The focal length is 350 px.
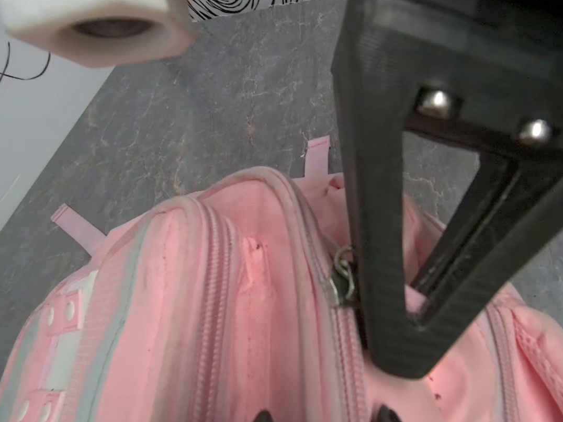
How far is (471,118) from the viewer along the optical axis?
66 mm

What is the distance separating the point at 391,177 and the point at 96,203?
1.680ft

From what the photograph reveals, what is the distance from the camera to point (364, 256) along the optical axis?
81mm

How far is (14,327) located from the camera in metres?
0.449

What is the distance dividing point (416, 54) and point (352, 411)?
2.97 inches

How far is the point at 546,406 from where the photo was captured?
0.339 feet

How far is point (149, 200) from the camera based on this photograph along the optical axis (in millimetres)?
468

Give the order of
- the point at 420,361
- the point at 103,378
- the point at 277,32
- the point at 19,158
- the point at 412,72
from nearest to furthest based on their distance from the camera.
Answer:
1. the point at 412,72
2. the point at 420,361
3. the point at 103,378
4. the point at 277,32
5. the point at 19,158

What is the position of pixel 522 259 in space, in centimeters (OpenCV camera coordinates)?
(5.7, 1.1, 7.6)

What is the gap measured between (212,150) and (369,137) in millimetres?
416

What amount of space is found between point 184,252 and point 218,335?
0.028m

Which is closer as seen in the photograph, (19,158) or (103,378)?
(103,378)

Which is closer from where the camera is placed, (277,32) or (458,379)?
(458,379)

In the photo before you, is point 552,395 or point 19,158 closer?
point 552,395

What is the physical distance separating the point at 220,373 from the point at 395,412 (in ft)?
0.171

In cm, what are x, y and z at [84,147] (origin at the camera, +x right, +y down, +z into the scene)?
(-30.4, -9.3, 60.2)

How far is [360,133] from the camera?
0.070 metres

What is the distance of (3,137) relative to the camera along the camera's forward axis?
0.610 meters

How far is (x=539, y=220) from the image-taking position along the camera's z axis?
72mm

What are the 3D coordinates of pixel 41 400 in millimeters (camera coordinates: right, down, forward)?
(-120, 90, 193)

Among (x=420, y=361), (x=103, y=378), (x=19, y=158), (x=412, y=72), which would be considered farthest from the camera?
(x=19, y=158)

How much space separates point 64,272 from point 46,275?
0.030 meters

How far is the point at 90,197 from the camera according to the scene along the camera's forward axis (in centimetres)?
52.3
